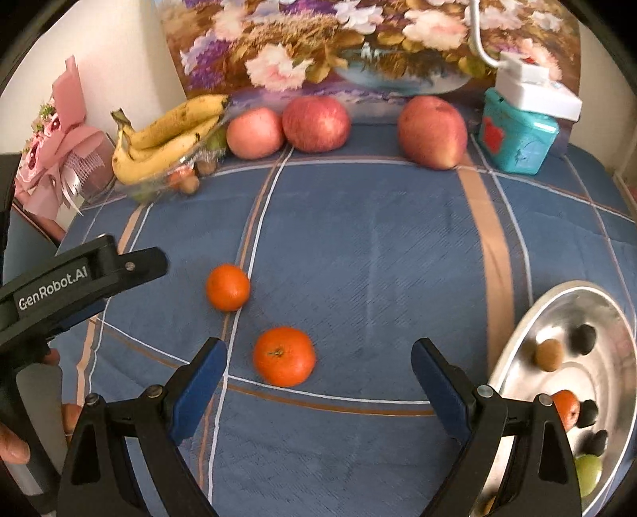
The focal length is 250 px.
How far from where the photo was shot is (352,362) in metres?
0.154

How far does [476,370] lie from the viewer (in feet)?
0.432

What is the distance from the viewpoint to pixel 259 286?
0.630 feet

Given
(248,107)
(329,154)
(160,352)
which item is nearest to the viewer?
(160,352)

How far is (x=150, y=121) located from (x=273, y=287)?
48.2 centimetres

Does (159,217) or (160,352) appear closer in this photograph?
(160,352)

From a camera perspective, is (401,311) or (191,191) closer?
(401,311)

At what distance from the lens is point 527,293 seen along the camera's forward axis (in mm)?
139

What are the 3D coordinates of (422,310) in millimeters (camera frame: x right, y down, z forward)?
(73, 26, 158)

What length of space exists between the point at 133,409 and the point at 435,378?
0.111 metres

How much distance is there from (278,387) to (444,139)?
25.0 centimetres

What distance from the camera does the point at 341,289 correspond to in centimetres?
17.7

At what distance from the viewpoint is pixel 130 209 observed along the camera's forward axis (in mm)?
302

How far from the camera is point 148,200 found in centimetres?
28.6

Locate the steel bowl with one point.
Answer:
(518, 350)

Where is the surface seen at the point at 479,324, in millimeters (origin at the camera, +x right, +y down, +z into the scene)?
(115, 36, 143)

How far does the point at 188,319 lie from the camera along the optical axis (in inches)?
7.54

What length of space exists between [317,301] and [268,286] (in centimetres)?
4.3
